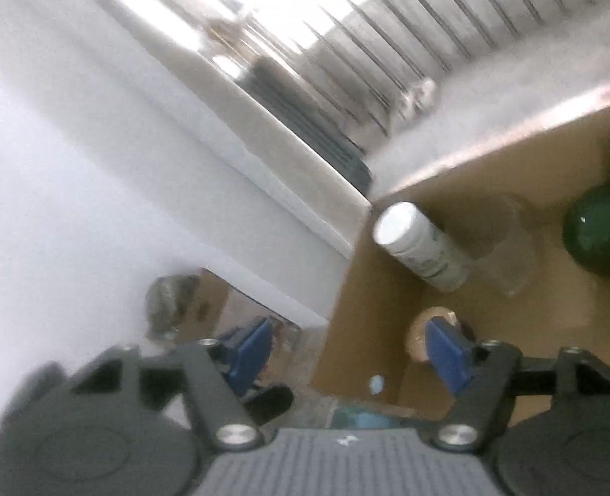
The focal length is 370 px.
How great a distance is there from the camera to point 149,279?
65.13 inches

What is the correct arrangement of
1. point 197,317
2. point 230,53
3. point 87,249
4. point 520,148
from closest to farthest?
point 520,148 → point 197,317 → point 87,249 → point 230,53

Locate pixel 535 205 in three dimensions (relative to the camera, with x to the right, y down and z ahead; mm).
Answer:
(235, -43, 335)

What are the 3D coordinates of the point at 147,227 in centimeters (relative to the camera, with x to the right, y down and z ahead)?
(-57.2, -6.8, 128.5)

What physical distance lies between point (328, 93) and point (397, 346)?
2.21 metres

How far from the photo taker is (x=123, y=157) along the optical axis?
1.06 m

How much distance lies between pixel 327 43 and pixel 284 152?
1.22 metres

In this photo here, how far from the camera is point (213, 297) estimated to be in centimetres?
138.3

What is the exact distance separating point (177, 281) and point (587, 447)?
4.798ft

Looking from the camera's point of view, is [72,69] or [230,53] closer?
[72,69]

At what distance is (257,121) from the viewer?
1.17 metres

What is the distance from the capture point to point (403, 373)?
0.40 meters

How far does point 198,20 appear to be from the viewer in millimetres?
2025

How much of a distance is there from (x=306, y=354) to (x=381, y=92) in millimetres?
1618

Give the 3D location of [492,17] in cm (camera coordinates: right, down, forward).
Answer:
(92.0, -117.3, 147.5)

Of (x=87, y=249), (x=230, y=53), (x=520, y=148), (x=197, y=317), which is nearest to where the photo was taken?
(x=520, y=148)

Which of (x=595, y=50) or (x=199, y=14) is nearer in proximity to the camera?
(x=595, y=50)

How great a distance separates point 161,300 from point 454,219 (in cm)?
127.7

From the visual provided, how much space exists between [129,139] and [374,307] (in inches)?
39.46

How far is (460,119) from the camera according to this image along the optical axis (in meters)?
1.51

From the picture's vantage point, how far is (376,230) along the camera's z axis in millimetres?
401

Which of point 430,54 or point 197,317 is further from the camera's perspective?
point 430,54

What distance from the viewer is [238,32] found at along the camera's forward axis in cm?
207.7
